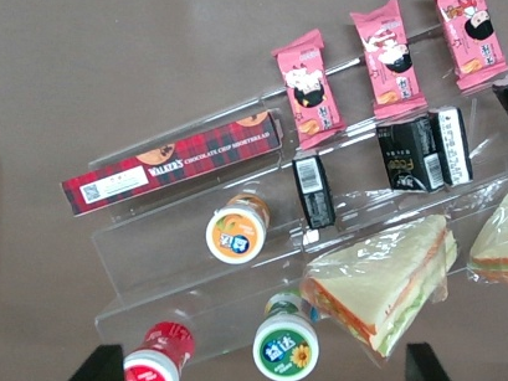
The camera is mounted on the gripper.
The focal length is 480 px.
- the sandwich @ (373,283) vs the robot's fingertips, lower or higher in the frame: higher
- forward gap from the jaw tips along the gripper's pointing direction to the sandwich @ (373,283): 230 millimeters
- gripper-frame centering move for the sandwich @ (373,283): right by 68 millimeters and down by 57 millimeters
